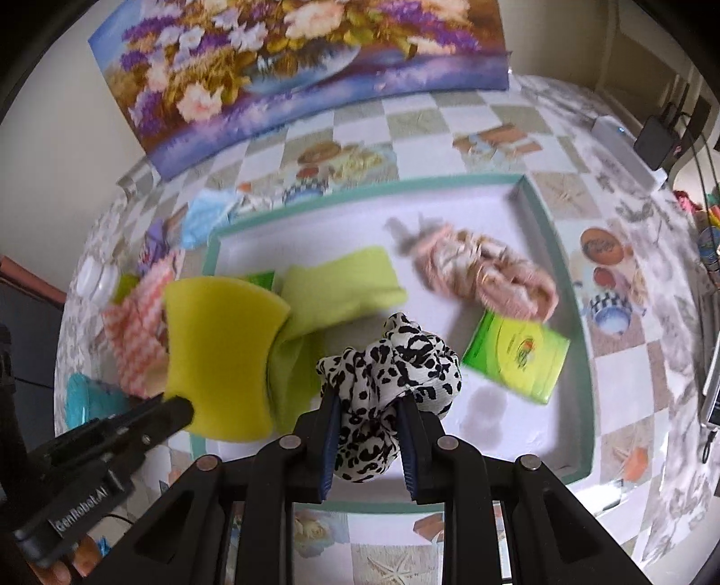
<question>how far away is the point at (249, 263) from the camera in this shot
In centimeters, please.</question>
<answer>It's roughly 24.3 cm from the lens.</answer>
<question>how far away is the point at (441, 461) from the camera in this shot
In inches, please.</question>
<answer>The point at (441, 461) sits about 2.8 in away.</answer>
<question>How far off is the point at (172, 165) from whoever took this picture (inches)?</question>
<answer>I'd say 13.4 in.</answer>
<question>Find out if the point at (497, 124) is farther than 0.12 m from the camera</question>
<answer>yep</answer>
